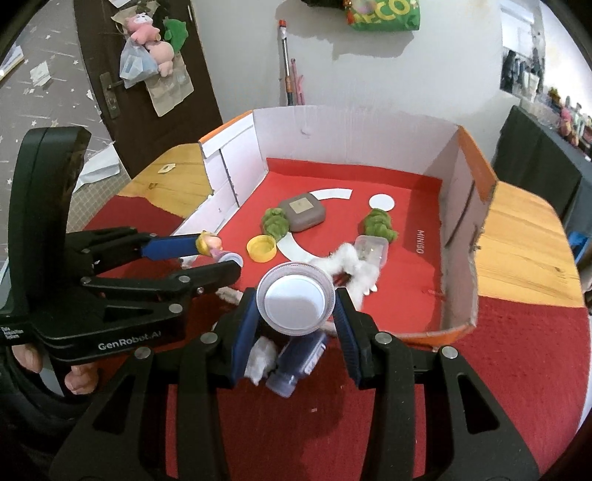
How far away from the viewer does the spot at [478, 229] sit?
About 13.6 centimetres from the camera.
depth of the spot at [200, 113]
127.2 centimetres from the camera.
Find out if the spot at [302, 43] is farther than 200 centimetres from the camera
no
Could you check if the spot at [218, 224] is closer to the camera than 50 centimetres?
yes
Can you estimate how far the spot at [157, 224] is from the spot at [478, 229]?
It comes to 40.7 centimetres.
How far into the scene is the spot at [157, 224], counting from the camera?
It's 31.9 centimetres away.
